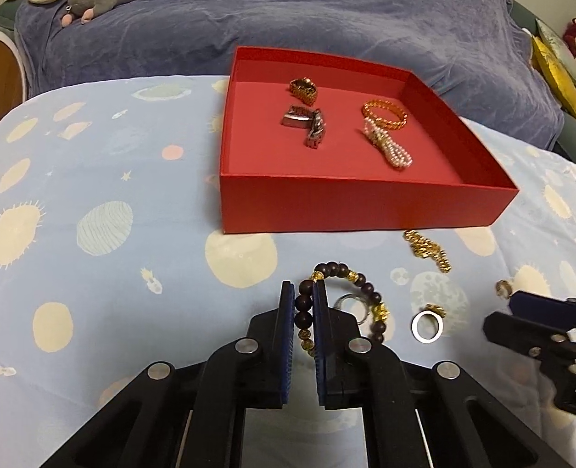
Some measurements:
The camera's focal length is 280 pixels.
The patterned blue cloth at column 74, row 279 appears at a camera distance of 14.4 cm.
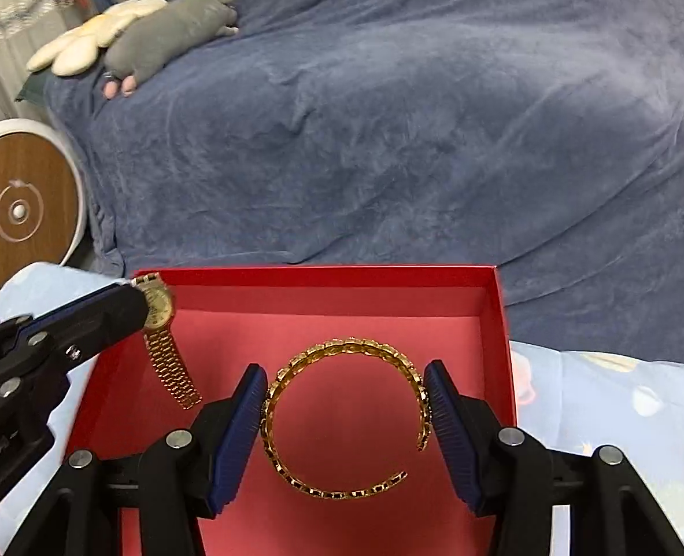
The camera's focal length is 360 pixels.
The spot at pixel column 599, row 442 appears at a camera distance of 14.6 cm.
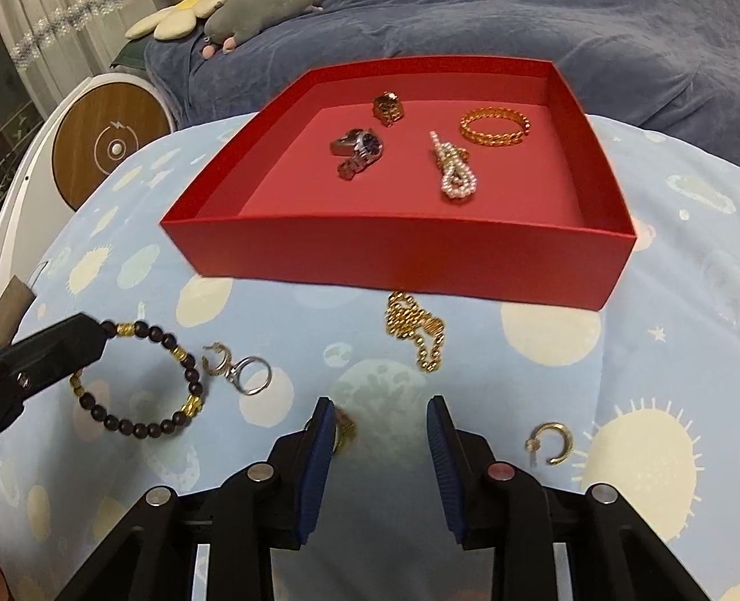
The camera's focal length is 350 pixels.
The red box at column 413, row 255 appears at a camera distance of 14.9 cm.
